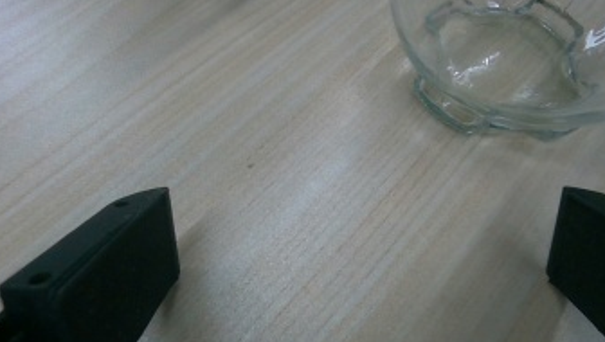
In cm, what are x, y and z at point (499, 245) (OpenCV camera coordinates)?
(5.2, 2.0, 9.9)

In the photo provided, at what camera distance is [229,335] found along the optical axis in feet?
0.31

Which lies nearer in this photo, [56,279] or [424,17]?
[56,279]

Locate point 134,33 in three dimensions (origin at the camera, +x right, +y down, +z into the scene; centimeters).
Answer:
(-5.9, -4.9, 14.2)

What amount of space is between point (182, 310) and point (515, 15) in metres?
0.15

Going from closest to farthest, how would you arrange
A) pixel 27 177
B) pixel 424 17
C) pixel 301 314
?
pixel 301 314
pixel 27 177
pixel 424 17

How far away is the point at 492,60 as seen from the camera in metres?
0.13

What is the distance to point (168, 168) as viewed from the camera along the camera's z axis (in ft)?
0.38

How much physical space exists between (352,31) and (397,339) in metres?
0.10

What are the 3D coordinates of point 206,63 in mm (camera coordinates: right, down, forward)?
(-32, -36, 134)

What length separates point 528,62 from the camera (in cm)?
12.6

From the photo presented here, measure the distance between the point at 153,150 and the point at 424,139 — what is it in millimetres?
80

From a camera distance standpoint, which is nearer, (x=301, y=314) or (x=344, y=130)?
(x=301, y=314)

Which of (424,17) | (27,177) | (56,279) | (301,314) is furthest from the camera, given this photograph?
(424,17)

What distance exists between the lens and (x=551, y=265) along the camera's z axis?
3.66 inches

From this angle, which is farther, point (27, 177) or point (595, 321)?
point (27, 177)

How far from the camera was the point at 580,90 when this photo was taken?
119 millimetres

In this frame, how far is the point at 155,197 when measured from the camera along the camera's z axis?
0.08 m

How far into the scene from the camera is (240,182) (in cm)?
11.3

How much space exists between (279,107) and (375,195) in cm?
4.2

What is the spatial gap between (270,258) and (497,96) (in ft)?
0.28

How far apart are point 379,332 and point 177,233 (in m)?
0.06

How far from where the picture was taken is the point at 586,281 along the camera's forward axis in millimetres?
73
